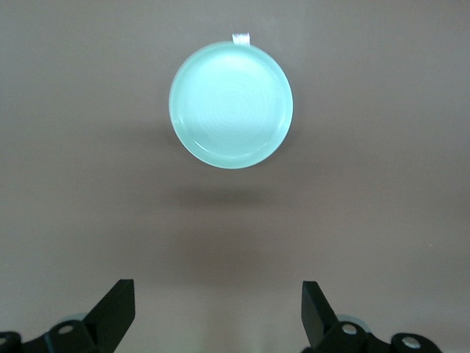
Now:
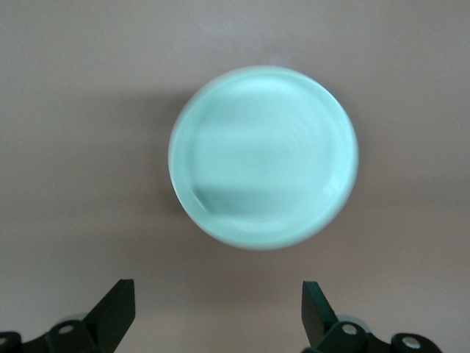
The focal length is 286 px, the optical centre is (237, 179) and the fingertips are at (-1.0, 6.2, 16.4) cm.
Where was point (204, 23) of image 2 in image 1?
[194, 14]
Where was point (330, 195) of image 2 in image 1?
[282, 132]
